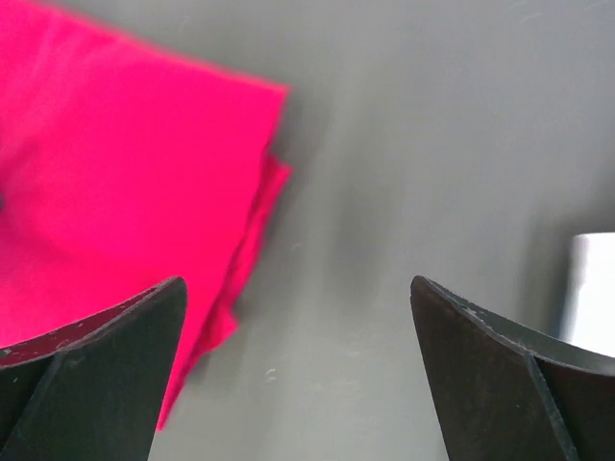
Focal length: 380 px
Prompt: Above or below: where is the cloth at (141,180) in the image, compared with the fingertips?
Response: above

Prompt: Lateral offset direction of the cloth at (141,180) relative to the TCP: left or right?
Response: left

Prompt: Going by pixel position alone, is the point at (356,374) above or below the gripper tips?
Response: below

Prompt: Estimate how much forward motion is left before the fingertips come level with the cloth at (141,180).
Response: 8.6 cm

